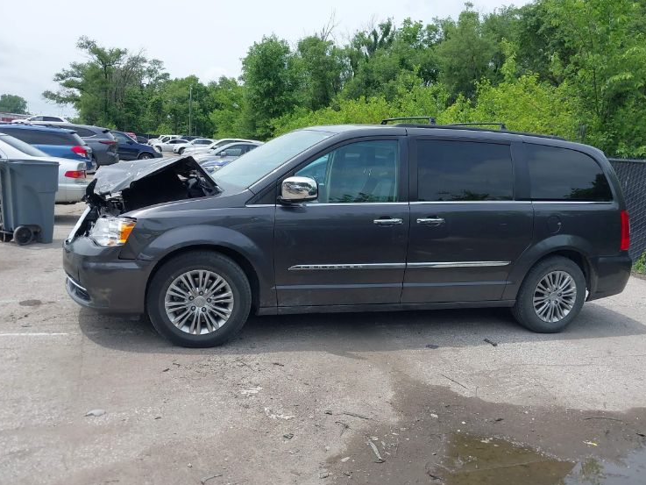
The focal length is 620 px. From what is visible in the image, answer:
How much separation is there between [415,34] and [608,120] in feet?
124

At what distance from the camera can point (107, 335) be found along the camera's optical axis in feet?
17.7

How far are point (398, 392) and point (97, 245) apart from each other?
8.84 feet

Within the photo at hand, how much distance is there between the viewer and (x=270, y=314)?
546 centimetres

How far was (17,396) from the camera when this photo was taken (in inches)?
165

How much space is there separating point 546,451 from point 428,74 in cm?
4367

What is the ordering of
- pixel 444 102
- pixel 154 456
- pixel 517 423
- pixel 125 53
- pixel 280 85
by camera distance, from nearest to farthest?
pixel 154 456 → pixel 517 423 → pixel 444 102 → pixel 280 85 → pixel 125 53

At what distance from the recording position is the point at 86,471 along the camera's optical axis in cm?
340

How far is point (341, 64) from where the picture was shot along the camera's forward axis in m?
39.9

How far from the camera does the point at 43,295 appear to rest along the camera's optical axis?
6.51 m

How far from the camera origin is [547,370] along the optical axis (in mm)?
5277

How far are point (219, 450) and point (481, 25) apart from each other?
47653 millimetres

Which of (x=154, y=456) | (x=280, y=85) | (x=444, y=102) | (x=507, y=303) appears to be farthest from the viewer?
(x=280, y=85)

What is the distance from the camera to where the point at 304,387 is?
182 inches

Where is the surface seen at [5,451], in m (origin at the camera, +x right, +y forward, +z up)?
(-1.79, 3.54, -1.17)

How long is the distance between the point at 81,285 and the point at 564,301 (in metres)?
4.58

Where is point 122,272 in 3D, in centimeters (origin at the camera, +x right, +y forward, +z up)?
(-161, 502, -24)

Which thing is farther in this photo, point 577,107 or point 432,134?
point 577,107

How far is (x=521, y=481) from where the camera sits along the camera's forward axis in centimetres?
359

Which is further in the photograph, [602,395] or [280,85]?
[280,85]

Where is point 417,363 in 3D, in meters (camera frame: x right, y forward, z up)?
(0.80, 5.22, -1.02)

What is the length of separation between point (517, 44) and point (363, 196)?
34.2 metres
